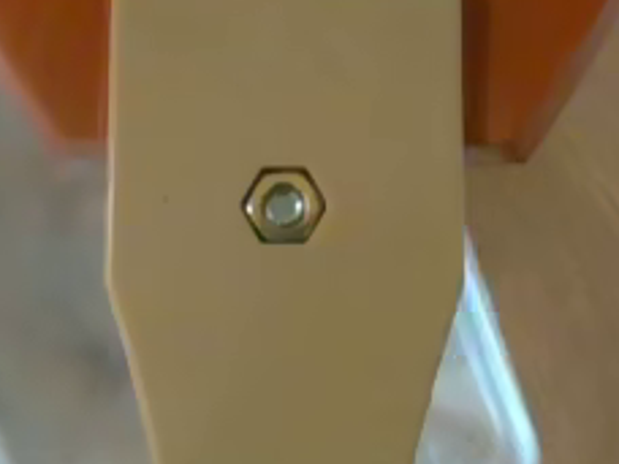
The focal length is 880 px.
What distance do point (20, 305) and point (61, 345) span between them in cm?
2.3

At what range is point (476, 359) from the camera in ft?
1.264

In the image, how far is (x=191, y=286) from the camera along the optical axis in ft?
0.230

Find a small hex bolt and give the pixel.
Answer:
(283,213)

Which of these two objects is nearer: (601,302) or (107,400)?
(107,400)

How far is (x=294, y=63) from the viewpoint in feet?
0.235

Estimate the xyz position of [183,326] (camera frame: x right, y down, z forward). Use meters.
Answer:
(-0.010, 0.008, 0.070)

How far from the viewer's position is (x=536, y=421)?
15.47 inches

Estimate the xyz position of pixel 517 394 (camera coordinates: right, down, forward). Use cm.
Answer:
(9.1, 7.2, 39.0)

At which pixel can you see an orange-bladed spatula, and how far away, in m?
[283,101], 0.072 m

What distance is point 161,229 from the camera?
70mm

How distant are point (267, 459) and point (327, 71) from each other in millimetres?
32

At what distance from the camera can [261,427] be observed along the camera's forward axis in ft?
0.234

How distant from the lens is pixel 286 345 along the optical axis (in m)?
0.071

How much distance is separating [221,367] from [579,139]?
13.75 inches

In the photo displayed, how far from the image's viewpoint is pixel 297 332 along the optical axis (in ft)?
0.234

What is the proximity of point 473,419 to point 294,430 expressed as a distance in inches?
12.96
